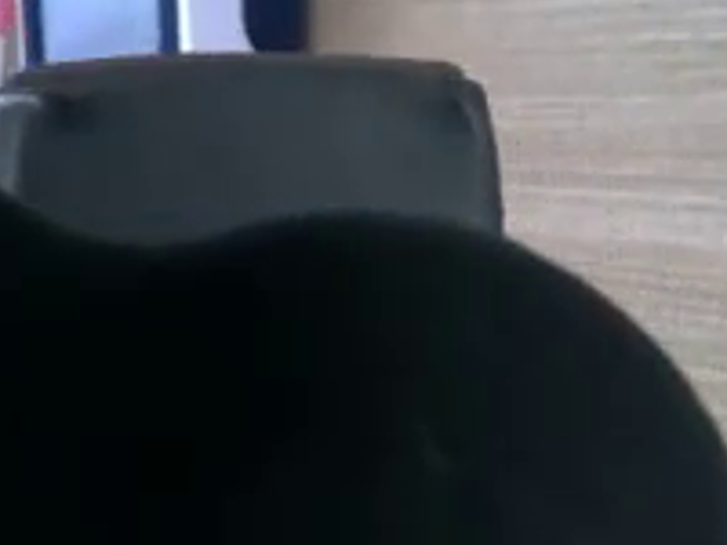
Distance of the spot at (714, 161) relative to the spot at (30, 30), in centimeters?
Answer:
Straight line: 24 cm.
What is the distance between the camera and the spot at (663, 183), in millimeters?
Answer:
The camera is 358 mm from the spot at (663, 183).
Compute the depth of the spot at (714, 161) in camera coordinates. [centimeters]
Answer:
The spot at (714, 161) sits about 35 cm away.
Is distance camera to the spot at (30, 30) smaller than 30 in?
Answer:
Yes.
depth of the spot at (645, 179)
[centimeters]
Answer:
The spot at (645, 179) sits about 36 cm away.
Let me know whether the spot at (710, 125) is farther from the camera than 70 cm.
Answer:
No.
